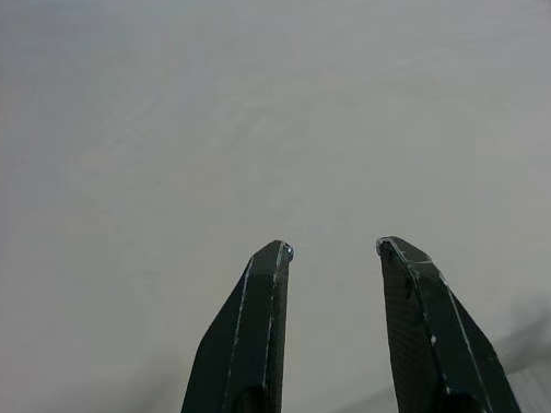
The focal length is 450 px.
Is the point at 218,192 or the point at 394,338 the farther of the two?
the point at 218,192

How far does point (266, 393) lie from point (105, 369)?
30.9 cm

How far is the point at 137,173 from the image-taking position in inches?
17.06

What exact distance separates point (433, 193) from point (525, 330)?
0.432 feet

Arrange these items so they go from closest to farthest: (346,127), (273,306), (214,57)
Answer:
(273,306) < (346,127) < (214,57)

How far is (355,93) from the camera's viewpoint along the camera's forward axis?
0.46m

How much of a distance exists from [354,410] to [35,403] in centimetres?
22.6

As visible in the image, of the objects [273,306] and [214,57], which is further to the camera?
[214,57]

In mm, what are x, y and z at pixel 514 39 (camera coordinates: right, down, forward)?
(265, -185, 483)

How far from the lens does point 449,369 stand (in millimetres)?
66

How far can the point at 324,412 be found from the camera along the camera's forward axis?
0.31 metres

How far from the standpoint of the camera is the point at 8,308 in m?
0.37

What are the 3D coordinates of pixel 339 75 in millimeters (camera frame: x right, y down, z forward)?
(69, -140, 480)

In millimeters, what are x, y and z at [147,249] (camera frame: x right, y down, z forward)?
(-108, 37, 389)

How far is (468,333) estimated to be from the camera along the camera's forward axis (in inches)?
2.83

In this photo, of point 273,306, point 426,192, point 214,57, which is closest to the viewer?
point 273,306

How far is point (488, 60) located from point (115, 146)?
0.40 meters

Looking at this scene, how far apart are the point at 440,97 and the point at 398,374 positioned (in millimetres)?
417

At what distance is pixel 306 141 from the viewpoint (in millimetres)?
436

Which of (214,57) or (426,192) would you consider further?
(214,57)

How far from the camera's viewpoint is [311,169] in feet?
1.37

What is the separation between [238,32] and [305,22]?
8.0cm

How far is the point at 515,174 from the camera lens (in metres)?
0.39
